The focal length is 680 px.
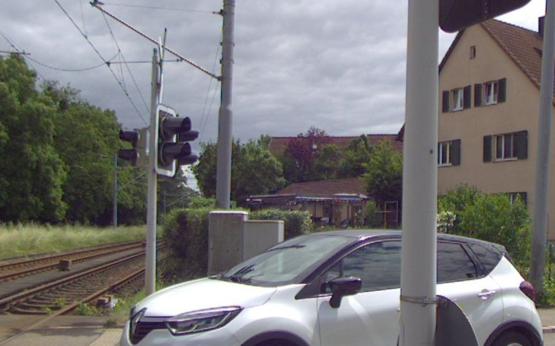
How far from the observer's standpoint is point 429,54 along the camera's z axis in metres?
2.67

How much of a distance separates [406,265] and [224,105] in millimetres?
15682

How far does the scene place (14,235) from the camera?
3153 centimetres

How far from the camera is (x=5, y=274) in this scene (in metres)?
16.1

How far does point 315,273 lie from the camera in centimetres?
547

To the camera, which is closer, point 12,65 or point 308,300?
point 308,300

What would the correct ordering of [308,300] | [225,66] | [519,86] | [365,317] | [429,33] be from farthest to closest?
[519,86], [225,66], [365,317], [308,300], [429,33]

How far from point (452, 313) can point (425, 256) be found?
359 cm

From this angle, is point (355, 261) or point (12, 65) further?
point (12, 65)

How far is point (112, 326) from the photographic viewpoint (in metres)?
8.83

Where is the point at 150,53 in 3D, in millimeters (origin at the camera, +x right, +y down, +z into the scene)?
(-1940, -1741, 10566)

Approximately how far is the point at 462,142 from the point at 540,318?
30216 mm

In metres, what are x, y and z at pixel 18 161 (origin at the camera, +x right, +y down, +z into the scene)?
(-26.22, -1.08, 69.34)

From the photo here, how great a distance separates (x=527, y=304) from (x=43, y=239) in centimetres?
3130

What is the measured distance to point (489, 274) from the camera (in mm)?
6302

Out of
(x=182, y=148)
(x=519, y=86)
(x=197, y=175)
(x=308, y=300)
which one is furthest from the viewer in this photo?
(x=197, y=175)

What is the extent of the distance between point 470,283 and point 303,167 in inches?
2215

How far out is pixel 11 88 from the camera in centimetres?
6906

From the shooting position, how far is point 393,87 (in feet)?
8.94

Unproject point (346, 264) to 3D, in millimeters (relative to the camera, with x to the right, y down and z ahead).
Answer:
(564, 720, 5500)

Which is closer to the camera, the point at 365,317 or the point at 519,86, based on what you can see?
the point at 365,317

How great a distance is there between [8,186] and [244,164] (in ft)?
99.4

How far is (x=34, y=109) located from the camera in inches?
2755
